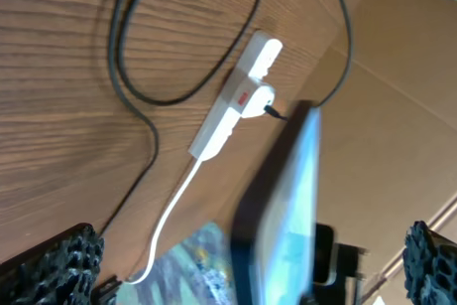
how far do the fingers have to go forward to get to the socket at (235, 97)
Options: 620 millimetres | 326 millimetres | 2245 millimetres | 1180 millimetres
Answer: 326 millimetres
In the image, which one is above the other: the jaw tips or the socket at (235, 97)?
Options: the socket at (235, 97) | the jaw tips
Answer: the socket at (235, 97)
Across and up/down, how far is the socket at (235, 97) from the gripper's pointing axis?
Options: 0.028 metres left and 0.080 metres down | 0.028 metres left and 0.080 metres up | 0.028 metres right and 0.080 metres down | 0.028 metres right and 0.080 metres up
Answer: 0.028 metres left and 0.080 metres down
